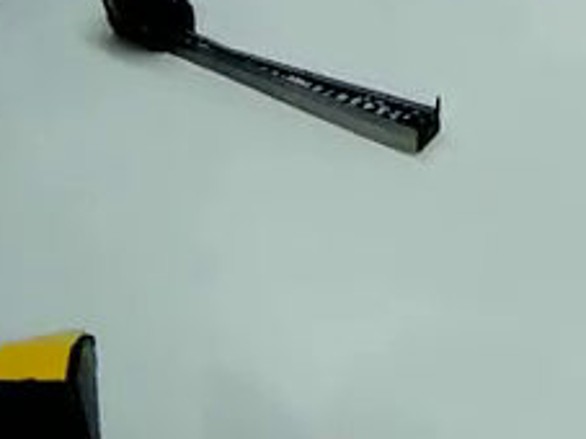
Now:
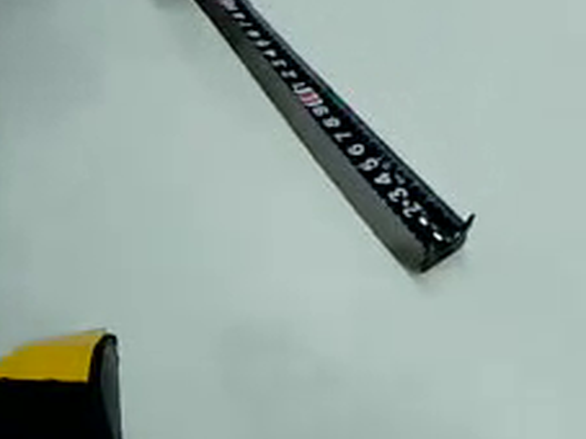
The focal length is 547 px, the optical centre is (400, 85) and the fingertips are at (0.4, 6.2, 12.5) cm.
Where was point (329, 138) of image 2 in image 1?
[319, 97]
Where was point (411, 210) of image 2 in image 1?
[395, 115]
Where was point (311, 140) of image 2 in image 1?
[304, 104]
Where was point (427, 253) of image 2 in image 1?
[418, 139]
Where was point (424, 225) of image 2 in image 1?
[408, 119]
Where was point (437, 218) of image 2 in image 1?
[416, 112]
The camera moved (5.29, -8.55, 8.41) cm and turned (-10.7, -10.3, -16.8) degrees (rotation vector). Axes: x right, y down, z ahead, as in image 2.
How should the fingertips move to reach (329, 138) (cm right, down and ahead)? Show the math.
Same point in image 1: (319, 97)
Lens distortion: small
Corrected for the turn = (319, 97) rotated by (10.7, 10.3, 16.8) degrees = (431, -14)
Shift in y = -14 − 138 = -152 px
Pixels from centre = -14 − 85 = -99 px
Depth = (focal length × move down − pixels from centre × move ahead) / shift = (547 × (-8.55) − (-99) × 8.41) / (-152) = (-4676.85 − (-832.59)) / (-152) = -3844.26 / (-152) = 25.3 cm
Right of the camera = (x − centre x) × depth / focal length = (329 − 400) × 25.3 / 547 = -3.3 cm
Down from the camera = (y − centre y) × depth / focal length = (138 − 85) × 25.3 / 547 = 2.5 cm
From the fingertips = (right, down, depth) − fingertips = (-3.3, 2.5, 25.3) − (0.4, 6.2, 12.5) = (-3.7, -3.7, 12.8) cm
Between the fingers? no
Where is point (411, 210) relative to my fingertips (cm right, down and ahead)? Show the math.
Same point in image 1: (395, 115)
Lens distortion: small
Corrected for the turn = (395, 115) rotated by (10.7, 10.3, 16.8) degrees = (500, 25)
Shift in y = 25 − 210 = -185 px
Pixels from centre = 25 − 85 = -60 px
Depth = (focal length × move down − pixels from centre × move ahead) / shift = (547 × (-8.55) − (-60) × 8.41) / (-185) = (-4676.85 − (-504.6)) / (-185) = -4172.25 / (-185) = 22.6 cm
Right of the camera = (x − centre x) × depth / focal length = (411 − 400) × 22.6 / 547 = 0.5 cm
Down from the camera = (y − centre y) × depth / focal length = (210 − 85) × 22.6 / 547 = 5.2 cm
From the fingertips = (right, down, depth) − fingertips = (0.5, 5.2, 22.6) − (0.4, 6.2, 12.5) = (0.1, -1.0, 10.1) cm
Between the fingers? no
